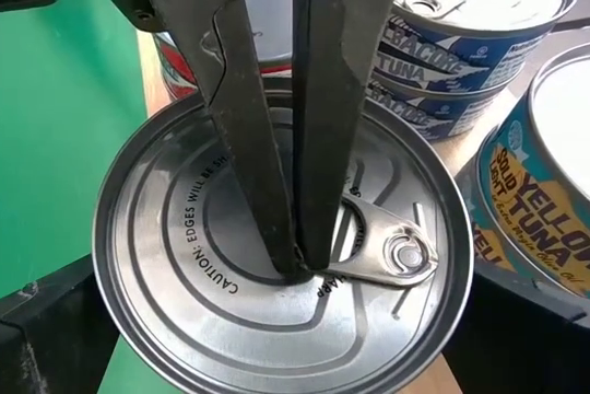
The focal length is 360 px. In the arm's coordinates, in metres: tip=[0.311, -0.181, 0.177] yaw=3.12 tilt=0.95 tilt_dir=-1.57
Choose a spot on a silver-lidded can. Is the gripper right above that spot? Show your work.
Silver-lidded can: at (224, 273)
Where the gripper would land: (281, 257)
Error right in the picture ≈ -0.015 m
Error up in the picture ≈ -0.015 m
Picture right, in the arm's axes = (cos(yaw), sin(yaw)) = (cos(3.12), sin(3.12)) = (-1.000, 0.022)
Picture up, in the arm's axes = (-sin(yaw), cos(yaw)) = (-0.022, -1.000)
Move = error right * picture right + error up * picture up = -0.015 * (-1.000, 0.022) + (-0.015) * (-0.022, -1.000) = (0.015, 0.015) m
Goal = tip + move = (0.311, -0.181) + (0.015, 0.015) = (0.326, -0.166) m
Length of the move = sqrt(0.015^2 + 0.015^2) = 0.021 m
Lined up (within 0.02 m)? 0.021 >= 0.02, so no
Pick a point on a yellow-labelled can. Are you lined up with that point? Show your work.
Yellow-labelled can: at (542, 208)
Where the gripper would land: (281, 257)
Error right in the picture ≈ 0.073 m
Error up in the picture ≈ 0.008 m
Picture right, in the arm's axes = (cos(yaw), sin(yaw)) = (cos(3.12), sin(3.12)) = (-1.000, 0.022)
Picture up, in the arm's axes = (-sin(yaw), cos(yaw)) = (-0.022, -1.000)
Move = error right * picture right + error up * picture up = 0.073 * (-1.000, 0.022) + 0.008 * (-0.022, -1.000) = (-0.073, -0.006) m
Goal = tip + move = (0.311, -0.181) + (-0.073, -0.006) = (0.238, -0.187) m
Length of the move = sqrt((-0.073)^2 + (-0.006)^2) = 0.073 m
Lined up (within 0.02 m)? 0.073 >= 0.02, so no
